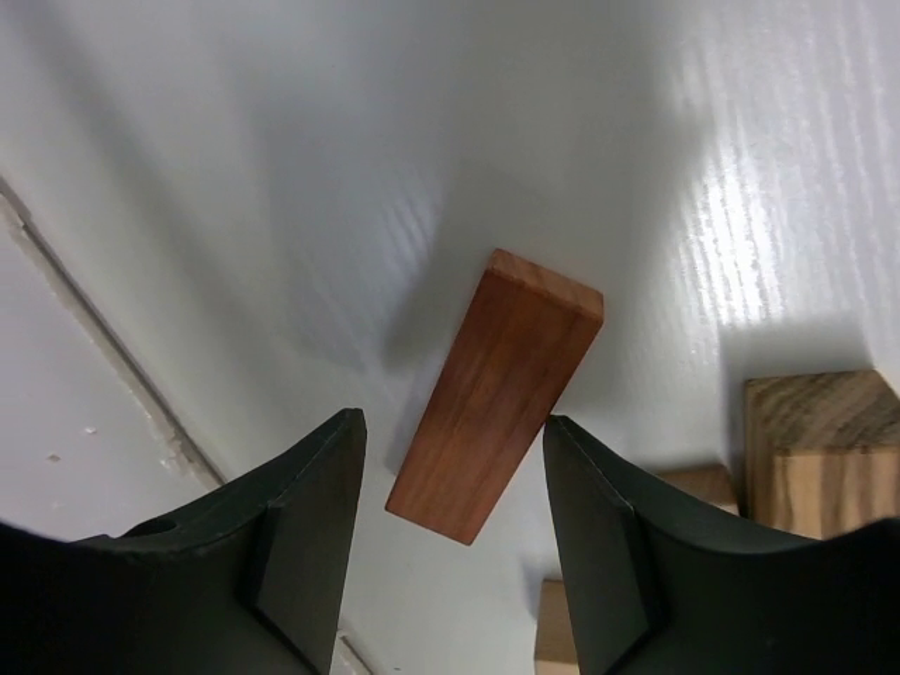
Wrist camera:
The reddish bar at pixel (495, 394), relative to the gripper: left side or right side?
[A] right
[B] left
[A] right
